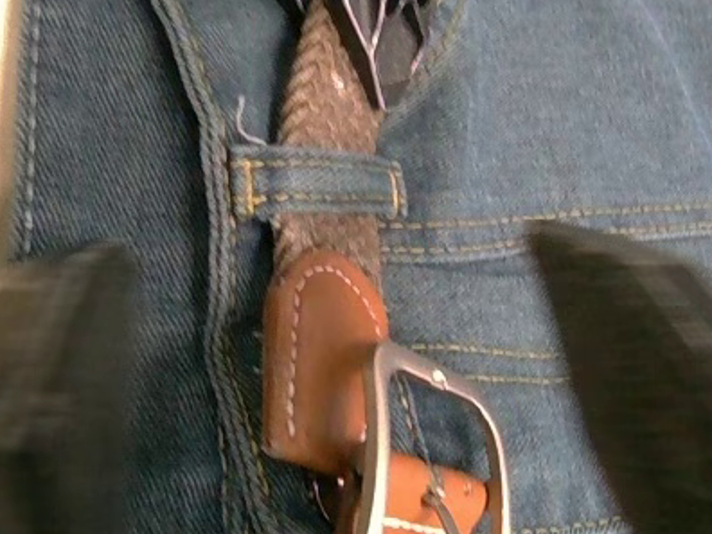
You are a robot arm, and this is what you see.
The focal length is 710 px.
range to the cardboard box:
not in frame
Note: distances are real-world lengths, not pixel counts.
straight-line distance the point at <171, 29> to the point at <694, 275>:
9 cm
